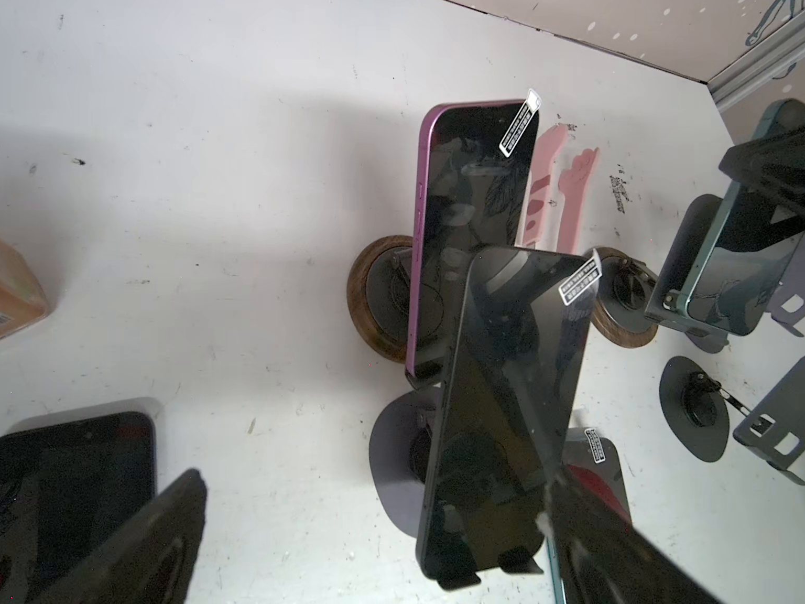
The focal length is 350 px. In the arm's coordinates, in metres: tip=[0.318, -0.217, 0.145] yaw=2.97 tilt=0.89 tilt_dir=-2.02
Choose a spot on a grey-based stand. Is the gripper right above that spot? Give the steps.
Grey-based stand: pixel (393, 465)
Where the gripper would land: (297, 458)
Error right in the picture ≈ 0.061 m
Error up in the picture ≈ -0.006 m
Picture right, in the arm's axes = (cos(yaw), sin(yaw)) = (cos(2.97), sin(2.97)) = (-0.985, 0.171)
Picture up, in the arm's axes = (-sin(yaw), cos(yaw)) = (-0.171, -0.985)
Move = error right × picture right + error up × picture up = 0.061 × (-0.985, 0.171) + (-0.006) × (-0.171, -0.985) = (-0.059, 0.016) m
New position = tip + move = (0.318, -0.217) + (-0.059, 0.016) = (0.259, -0.201) m
Length of the move = √((-0.059)² + 0.016²) = 0.061 m
Lined up (within 0.02 m)? 0.061 ≥ 0.02, so no
